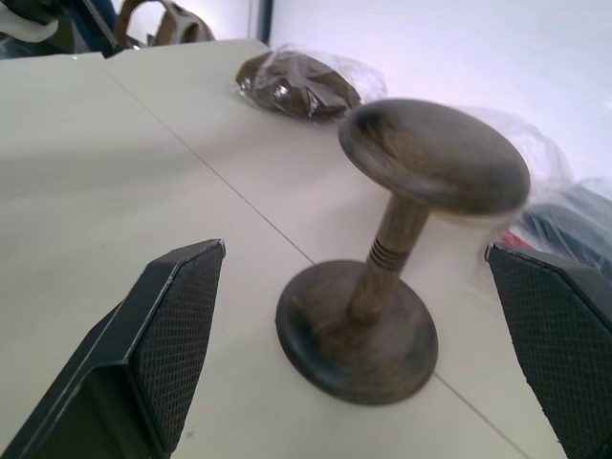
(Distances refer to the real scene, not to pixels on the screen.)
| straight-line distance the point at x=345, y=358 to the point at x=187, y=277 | 28.3 cm |
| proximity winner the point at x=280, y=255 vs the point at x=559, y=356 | the point at x=559, y=356 |
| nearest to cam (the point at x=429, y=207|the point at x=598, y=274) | the point at x=598, y=274 |
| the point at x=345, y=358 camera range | 33.2 cm |
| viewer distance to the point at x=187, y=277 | 7.6 cm |
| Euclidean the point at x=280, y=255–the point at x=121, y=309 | 36.2 cm |
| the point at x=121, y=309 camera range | 6.4 cm |
